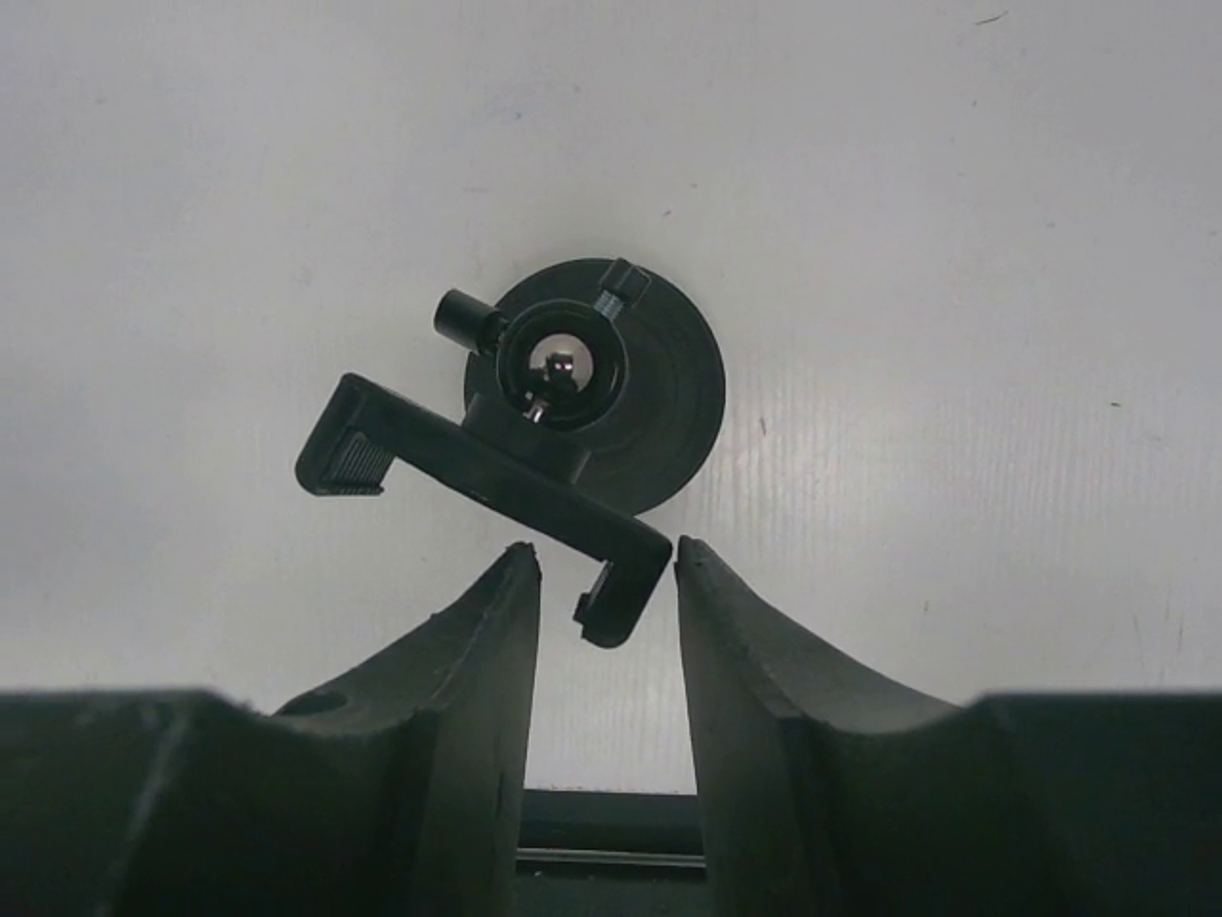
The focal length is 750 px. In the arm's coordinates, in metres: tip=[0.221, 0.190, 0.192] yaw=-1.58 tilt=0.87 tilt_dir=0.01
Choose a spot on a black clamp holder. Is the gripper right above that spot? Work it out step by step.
Black clamp holder: pixel (480, 461)
Spot straight below the gripper: (606, 556)
Error right in the image ~ -0.023 m
Error up in the image ~ 0.019 m
Image right, in the arm's axes = (cos(yaw), sin(yaw)) = (cos(-1.58), sin(-1.58)) = (-0.009, -1.000)
Image up, in the arm's axes = (-sin(yaw), cos(yaw)) = (1.000, -0.009)
Move = error right * image right + error up * image up = -0.023 * (-0.009, -1.000) + 0.019 * (1.000, -0.009) = (0.019, 0.023) m
New position = tip + move = (0.221, 0.190) + (0.019, 0.023) = (0.240, 0.213) m
Distance to move = sqrt(0.019**2 + 0.023**2) = 0.030 m
Lined up (within 0.02 m)? 0.030 >= 0.02, so no
